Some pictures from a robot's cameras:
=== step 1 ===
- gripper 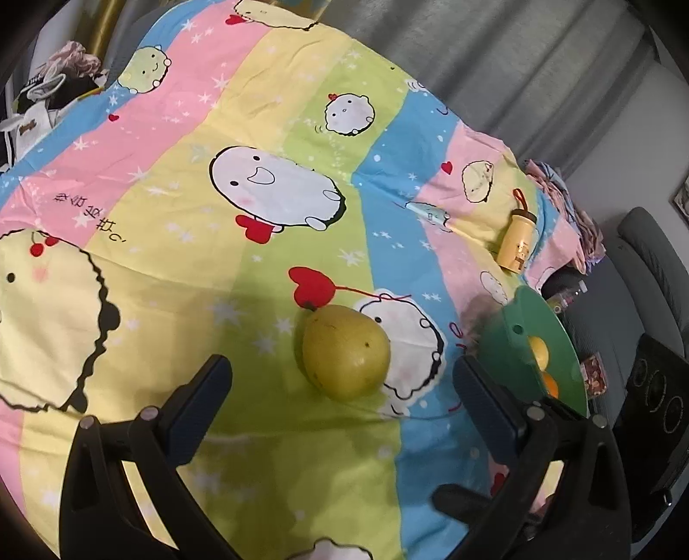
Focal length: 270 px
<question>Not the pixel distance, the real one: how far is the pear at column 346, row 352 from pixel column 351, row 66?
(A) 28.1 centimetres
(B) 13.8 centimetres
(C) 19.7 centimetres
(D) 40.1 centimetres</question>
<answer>D</answer>
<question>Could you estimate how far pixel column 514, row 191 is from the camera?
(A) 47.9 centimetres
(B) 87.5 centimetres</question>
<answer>A</answer>
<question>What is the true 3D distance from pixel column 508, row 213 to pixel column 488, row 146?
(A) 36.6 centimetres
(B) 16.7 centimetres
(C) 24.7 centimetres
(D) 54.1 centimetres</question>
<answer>B</answer>
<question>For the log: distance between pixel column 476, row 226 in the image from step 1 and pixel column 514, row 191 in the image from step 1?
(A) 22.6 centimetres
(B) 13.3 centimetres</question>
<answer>B</answer>
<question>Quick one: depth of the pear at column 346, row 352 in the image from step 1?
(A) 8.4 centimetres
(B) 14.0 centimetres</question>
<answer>B</answer>
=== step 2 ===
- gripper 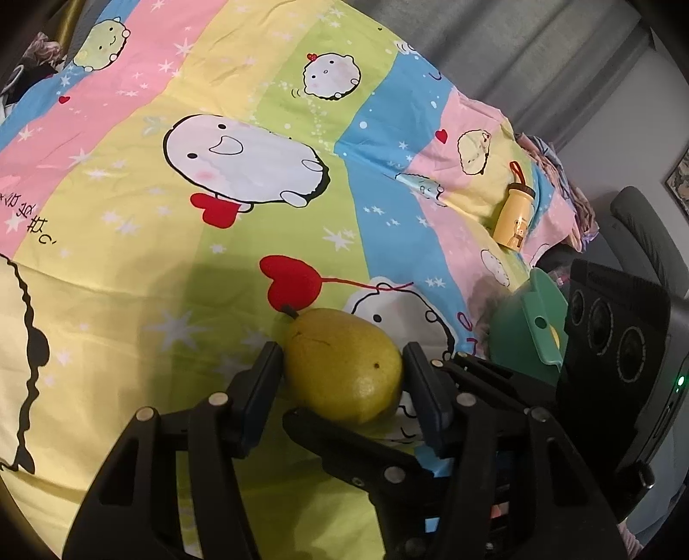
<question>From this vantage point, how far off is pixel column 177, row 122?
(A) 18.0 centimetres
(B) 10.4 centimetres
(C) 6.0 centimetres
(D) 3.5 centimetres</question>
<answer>A</answer>
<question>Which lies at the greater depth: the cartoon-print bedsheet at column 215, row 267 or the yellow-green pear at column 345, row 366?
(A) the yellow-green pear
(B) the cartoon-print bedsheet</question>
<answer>B</answer>
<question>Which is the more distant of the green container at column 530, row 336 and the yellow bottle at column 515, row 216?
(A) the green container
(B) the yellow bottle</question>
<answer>B</answer>
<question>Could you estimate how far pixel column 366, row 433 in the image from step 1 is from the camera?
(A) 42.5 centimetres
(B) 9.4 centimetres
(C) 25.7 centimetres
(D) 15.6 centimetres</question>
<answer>D</answer>
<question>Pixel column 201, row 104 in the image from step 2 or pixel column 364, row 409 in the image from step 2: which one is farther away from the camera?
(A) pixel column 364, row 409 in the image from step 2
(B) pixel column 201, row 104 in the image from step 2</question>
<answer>B</answer>
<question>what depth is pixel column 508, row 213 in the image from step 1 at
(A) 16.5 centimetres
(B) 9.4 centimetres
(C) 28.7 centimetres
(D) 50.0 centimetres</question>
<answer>D</answer>
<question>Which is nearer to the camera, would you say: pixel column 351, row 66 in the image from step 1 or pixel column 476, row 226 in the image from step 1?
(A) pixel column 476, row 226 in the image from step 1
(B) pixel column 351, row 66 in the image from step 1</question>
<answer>B</answer>
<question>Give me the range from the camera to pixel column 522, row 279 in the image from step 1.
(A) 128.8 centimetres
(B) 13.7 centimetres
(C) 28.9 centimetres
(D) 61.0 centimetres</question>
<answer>D</answer>
